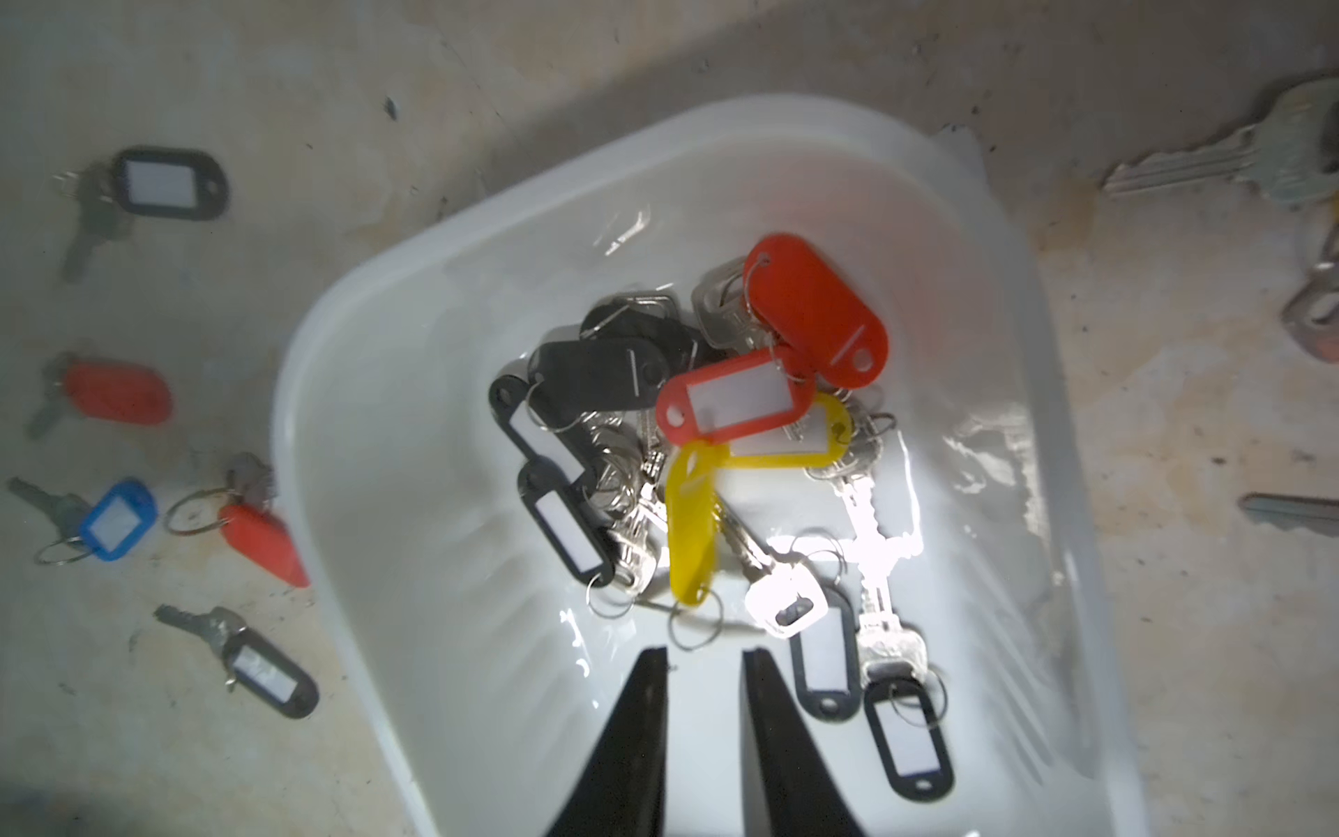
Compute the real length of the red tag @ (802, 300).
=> I make the red tag @ (802, 300) about 0.05 meters.
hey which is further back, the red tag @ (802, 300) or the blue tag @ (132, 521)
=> The blue tag is the more distant one.
